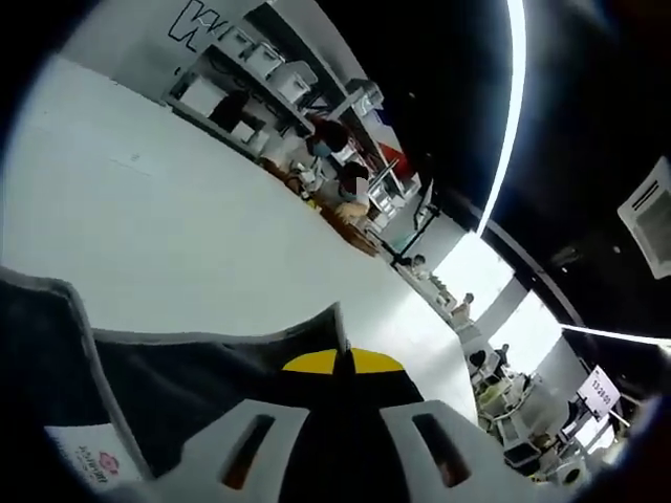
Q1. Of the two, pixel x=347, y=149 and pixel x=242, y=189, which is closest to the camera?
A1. pixel x=242, y=189

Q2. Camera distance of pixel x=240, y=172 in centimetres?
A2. 56

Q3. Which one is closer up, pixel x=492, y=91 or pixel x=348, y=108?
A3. pixel x=492, y=91

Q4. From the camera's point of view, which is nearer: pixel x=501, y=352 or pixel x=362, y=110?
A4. pixel x=362, y=110

